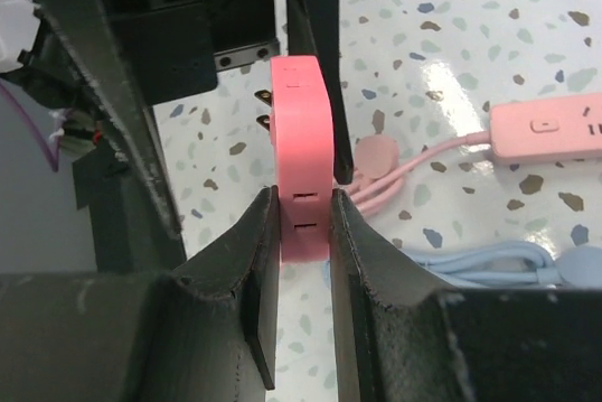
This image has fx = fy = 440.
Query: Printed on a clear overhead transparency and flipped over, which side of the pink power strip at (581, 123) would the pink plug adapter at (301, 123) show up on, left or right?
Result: right
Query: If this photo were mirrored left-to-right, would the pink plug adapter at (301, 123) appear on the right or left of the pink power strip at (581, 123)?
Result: right
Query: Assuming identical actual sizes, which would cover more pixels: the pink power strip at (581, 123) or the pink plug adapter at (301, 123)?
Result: the pink plug adapter
